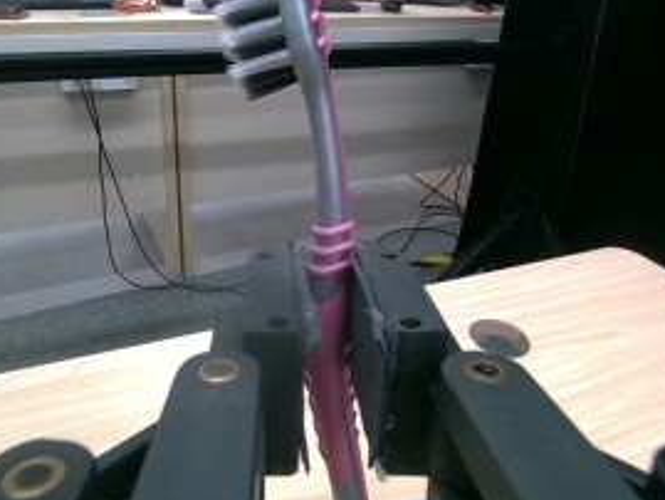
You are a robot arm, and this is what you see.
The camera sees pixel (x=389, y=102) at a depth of 1.7 m.
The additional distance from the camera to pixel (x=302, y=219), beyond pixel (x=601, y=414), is 1.5 m.
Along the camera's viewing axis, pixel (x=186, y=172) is 1.4 m out.
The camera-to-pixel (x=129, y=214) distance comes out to 1.4 m.
